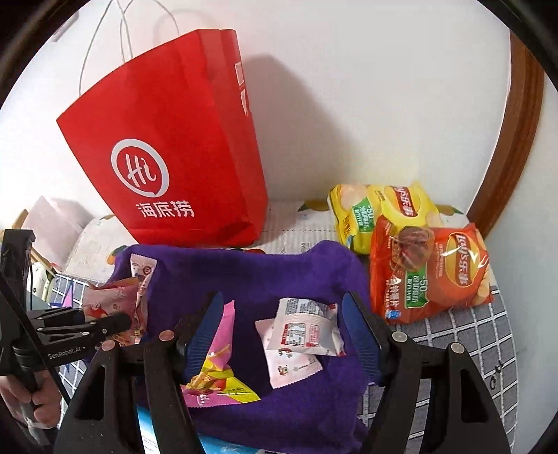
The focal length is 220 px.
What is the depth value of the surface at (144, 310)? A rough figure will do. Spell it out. Twenty-three centimetres
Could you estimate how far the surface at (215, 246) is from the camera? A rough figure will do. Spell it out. Twenty-nine centimetres
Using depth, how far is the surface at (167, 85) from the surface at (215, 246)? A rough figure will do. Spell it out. Twenty-two centimetres
